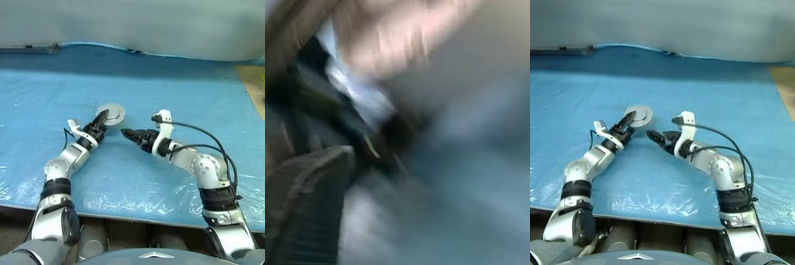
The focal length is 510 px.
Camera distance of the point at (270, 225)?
7.3 cm
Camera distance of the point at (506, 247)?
17.4 cm
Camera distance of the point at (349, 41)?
16.0 cm
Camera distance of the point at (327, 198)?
8.8 cm
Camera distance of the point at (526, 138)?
18.9 cm
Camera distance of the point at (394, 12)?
14.6 cm
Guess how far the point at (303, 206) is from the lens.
7.8 cm
